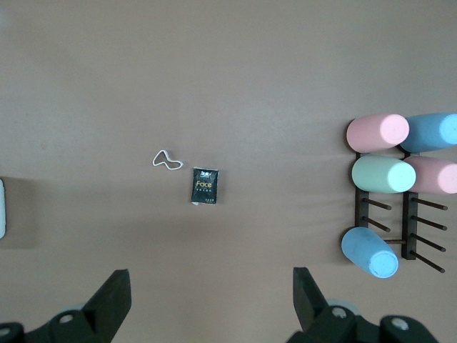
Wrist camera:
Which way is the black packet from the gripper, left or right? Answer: Left.
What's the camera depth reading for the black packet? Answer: ~57.9 cm.
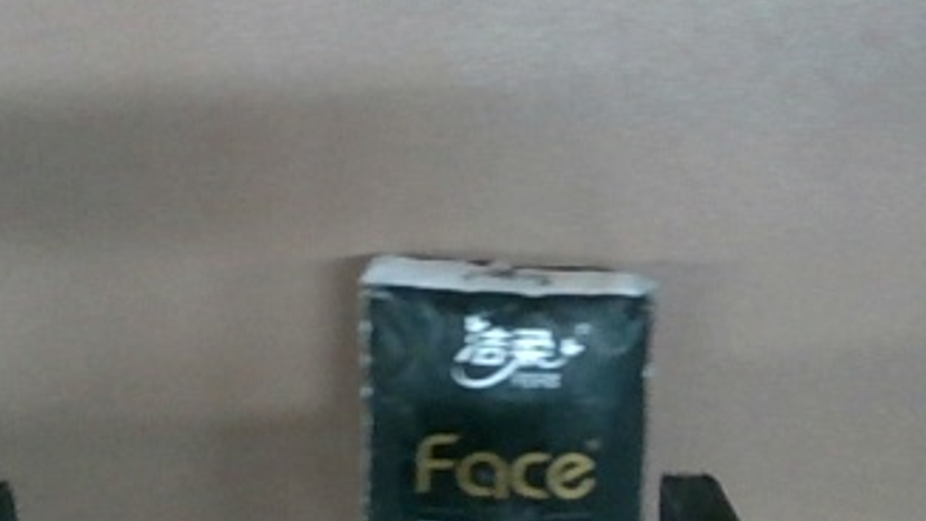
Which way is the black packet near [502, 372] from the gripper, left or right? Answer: Right.
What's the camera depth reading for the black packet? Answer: ~19.5 cm.
